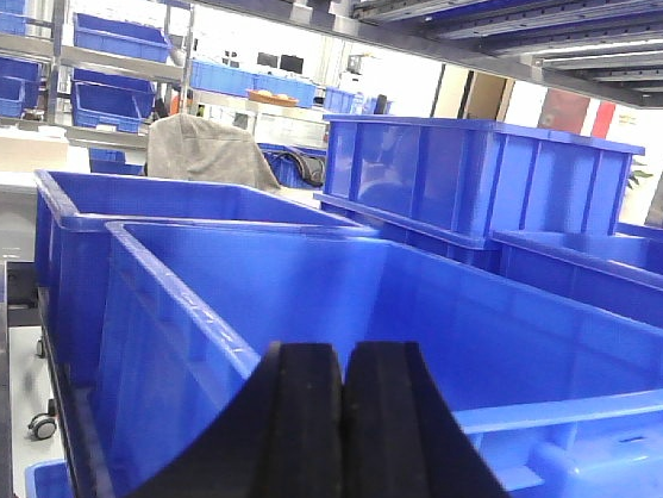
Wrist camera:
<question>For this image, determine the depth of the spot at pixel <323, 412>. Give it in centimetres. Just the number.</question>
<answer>9</answer>
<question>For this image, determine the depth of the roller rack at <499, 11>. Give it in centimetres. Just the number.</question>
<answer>91</answer>
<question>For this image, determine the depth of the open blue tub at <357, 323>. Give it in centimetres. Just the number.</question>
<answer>66</answer>
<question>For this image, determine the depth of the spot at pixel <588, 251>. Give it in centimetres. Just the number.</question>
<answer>86</answer>
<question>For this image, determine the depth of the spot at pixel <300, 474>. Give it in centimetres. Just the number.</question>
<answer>8</answer>
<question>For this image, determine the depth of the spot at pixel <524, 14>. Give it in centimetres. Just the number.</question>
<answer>89</answer>
